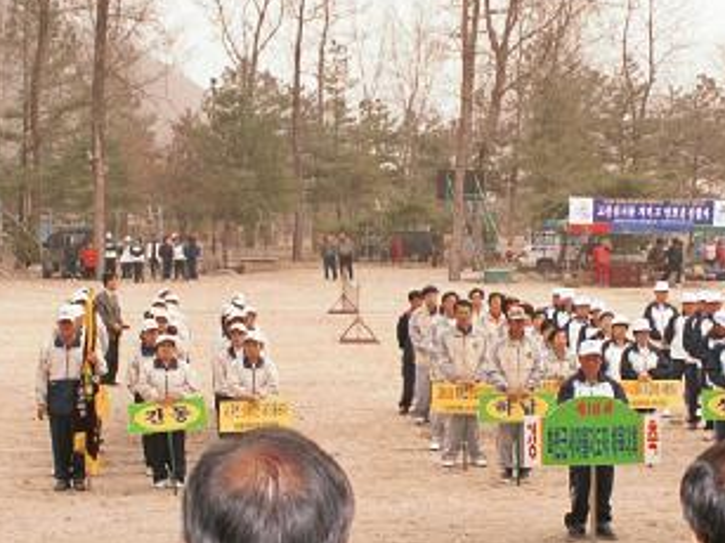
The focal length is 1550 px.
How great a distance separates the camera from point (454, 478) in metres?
11.9

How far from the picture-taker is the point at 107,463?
41.3 feet

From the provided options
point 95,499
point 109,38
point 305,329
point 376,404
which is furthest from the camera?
point 109,38

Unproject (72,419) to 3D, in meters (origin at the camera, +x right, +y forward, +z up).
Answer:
(-2.07, 11.23, -1.06)

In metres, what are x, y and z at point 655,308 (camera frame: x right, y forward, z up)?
(3.08, 16.16, -0.38)

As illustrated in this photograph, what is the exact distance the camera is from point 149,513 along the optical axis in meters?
10.3

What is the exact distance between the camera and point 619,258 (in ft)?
140

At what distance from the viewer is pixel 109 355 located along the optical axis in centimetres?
1548

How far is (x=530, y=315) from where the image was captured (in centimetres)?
1474

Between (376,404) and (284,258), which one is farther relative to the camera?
(284,258)

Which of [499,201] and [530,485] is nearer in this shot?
[530,485]

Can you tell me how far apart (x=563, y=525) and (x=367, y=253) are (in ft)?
141

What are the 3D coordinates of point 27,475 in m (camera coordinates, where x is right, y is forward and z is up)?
(-2.58, 12.11, -1.58)

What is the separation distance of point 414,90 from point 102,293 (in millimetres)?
44935

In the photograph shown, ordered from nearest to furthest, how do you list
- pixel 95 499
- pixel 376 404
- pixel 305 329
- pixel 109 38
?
pixel 95 499 → pixel 376 404 → pixel 305 329 → pixel 109 38

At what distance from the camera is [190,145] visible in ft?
169

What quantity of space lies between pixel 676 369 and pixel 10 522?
752 cm

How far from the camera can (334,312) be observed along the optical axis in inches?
1115

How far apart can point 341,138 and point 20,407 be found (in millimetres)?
38547

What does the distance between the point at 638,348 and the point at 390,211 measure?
4020 centimetres

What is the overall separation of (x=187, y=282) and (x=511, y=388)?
30.2 metres

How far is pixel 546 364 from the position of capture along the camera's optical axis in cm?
1250

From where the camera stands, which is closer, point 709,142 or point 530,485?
point 530,485
